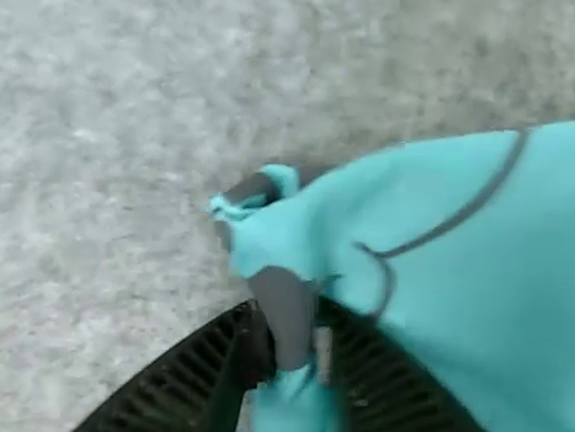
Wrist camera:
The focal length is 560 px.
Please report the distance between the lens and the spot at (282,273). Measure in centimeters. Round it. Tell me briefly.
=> About 11 centimeters.
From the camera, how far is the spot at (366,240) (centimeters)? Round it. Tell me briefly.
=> Approximately 11 centimeters.
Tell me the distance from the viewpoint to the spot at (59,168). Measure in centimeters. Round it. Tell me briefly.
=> 11 centimeters or so.
